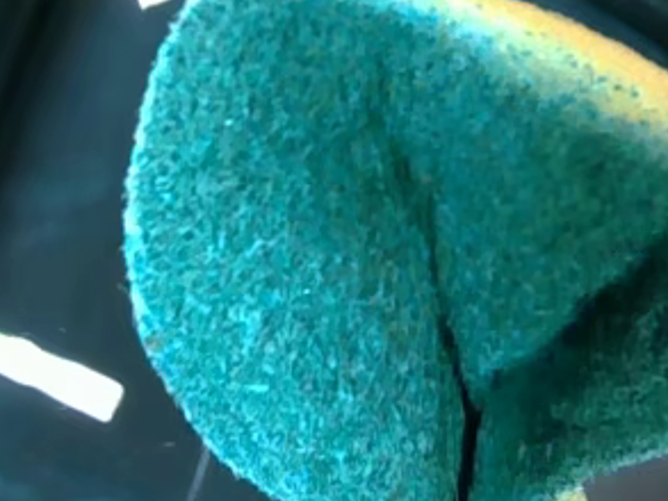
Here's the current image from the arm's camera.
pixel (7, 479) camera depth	0.259 m
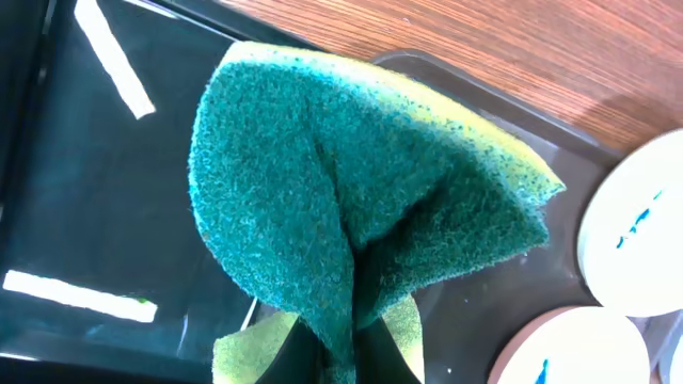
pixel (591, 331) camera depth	0.335 m
